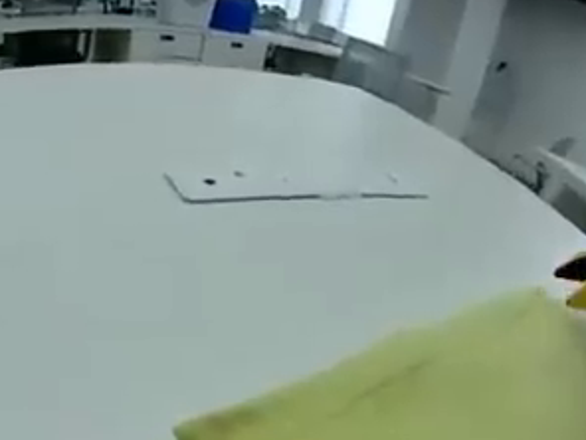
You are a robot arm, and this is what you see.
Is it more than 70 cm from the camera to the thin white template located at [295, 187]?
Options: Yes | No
No
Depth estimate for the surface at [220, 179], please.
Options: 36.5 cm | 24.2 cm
36.5 cm
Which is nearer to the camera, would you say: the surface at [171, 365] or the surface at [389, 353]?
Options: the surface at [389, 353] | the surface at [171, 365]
the surface at [171, 365]
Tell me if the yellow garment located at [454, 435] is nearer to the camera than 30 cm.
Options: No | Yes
Yes
